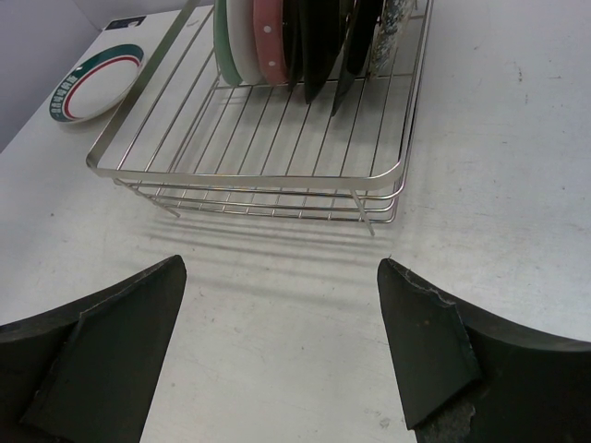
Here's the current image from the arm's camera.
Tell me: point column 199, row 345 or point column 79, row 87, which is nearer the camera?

point column 199, row 345

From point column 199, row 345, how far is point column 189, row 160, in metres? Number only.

0.250

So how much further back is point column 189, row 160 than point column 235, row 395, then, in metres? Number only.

0.173

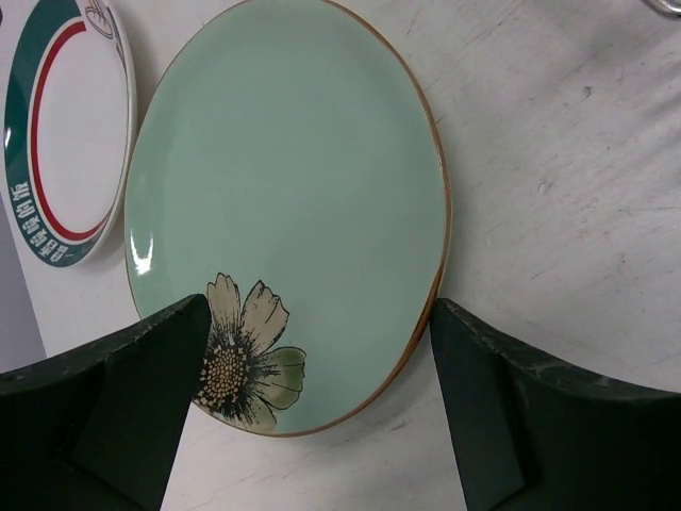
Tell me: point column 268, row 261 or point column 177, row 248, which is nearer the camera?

point column 268, row 261

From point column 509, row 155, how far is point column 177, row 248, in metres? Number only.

0.181

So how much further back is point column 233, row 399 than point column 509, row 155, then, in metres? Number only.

0.061

